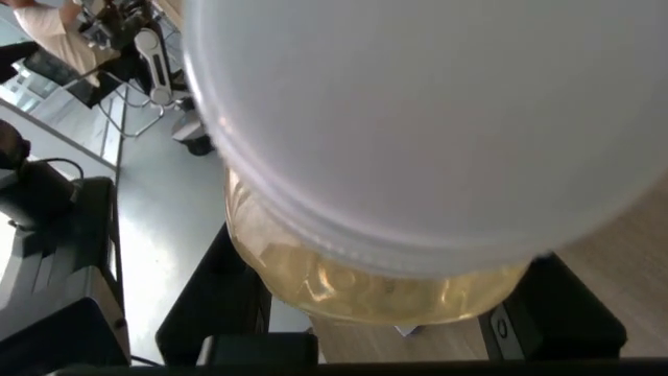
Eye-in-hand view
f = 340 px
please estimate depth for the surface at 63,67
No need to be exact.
About 2.2 metres.
